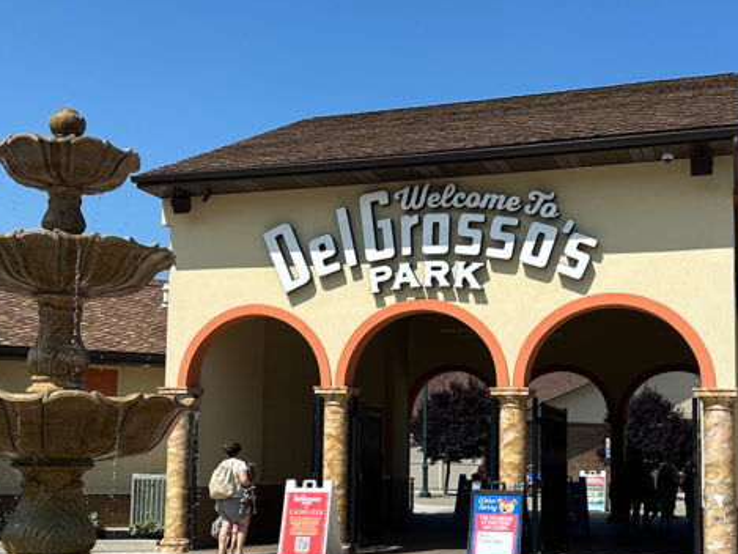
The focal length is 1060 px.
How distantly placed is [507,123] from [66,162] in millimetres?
12258

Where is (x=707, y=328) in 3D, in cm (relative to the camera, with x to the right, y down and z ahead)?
(479, 75, 1535)

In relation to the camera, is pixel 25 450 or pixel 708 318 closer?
pixel 25 450

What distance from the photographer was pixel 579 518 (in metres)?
21.1

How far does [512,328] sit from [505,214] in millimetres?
1744

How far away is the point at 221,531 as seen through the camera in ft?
50.4

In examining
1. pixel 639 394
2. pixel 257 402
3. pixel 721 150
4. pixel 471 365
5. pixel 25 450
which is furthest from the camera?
pixel 639 394

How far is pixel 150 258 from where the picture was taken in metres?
6.91

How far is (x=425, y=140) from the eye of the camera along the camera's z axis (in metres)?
17.6

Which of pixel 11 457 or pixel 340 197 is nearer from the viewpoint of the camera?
pixel 11 457

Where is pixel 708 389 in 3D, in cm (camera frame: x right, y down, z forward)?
(477, 160, 1516)

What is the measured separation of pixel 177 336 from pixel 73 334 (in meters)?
10.5

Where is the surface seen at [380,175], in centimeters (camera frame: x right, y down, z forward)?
(15, -158, 1680)

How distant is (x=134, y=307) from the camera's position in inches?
928

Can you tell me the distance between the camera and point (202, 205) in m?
17.9

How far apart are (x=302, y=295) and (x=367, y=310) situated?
44.6 inches

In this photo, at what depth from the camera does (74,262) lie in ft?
22.1

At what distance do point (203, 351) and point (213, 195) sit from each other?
2635 millimetres

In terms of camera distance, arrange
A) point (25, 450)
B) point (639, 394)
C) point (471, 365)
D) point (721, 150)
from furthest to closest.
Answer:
point (639, 394) > point (471, 365) > point (721, 150) > point (25, 450)

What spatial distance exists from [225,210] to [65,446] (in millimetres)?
11598

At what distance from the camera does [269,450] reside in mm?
20607

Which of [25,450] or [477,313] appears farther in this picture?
[477,313]

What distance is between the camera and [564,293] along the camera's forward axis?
16.1 m
